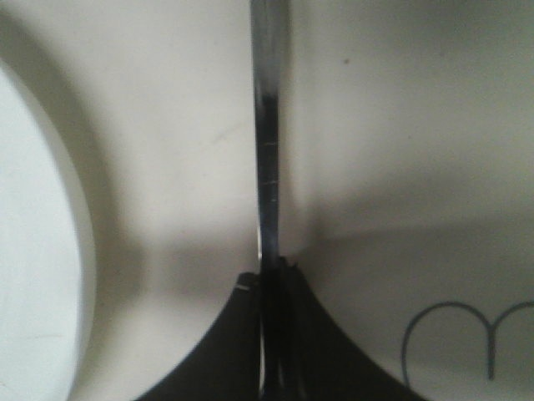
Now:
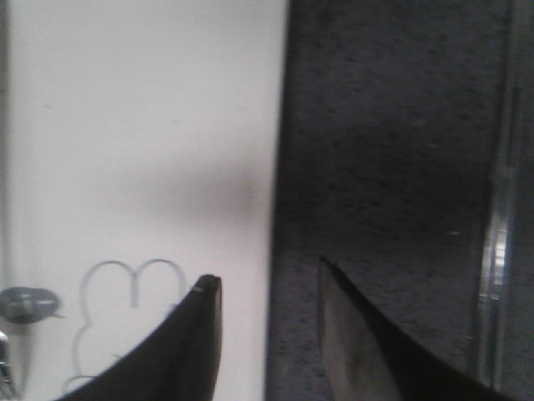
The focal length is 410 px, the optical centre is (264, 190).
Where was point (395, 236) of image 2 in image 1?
out of view
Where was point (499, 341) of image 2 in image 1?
out of view
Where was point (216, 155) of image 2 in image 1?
out of view
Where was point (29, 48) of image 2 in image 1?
out of view
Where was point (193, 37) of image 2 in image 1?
out of view
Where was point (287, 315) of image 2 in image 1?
out of view
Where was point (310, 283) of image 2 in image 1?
out of view
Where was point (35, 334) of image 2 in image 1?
out of view
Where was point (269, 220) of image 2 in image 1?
out of view
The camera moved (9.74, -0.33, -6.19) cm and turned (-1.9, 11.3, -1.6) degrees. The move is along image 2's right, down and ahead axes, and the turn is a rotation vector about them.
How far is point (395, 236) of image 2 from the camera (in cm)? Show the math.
Match in image 1: out of view, so can't triangulate
Estimated depth ~ 19.0 cm
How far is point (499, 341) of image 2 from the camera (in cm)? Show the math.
Match in image 1: out of view, so can't triangulate
Estimated depth ~ 19.7 cm
